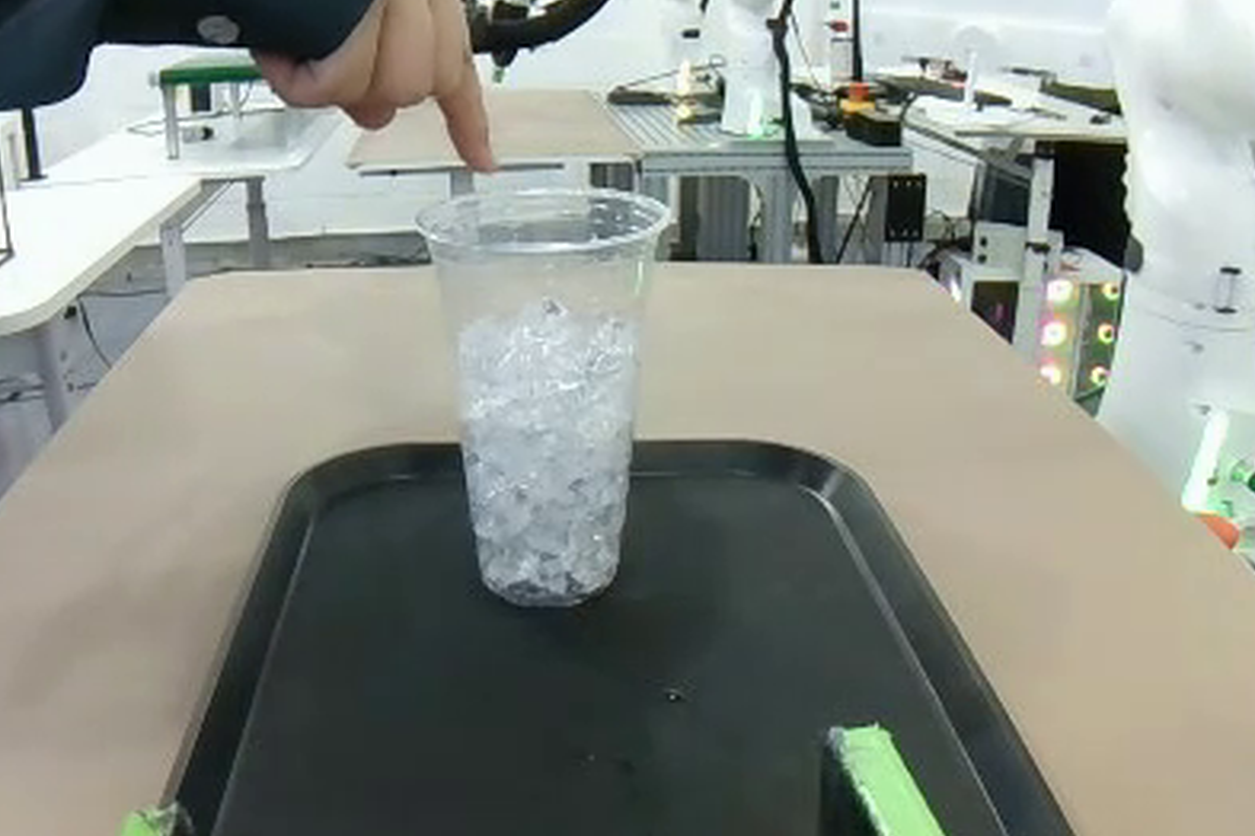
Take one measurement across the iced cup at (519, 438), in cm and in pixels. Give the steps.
Physical size ~ 16.0 cm
Edges: (501, 599), (549, 190)
Size in the image = sqrt((549 - 501)**2 + (599 - 190)**2) = 412 px
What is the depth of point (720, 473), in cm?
54.2
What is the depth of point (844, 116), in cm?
233.4
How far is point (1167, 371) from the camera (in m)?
0.71
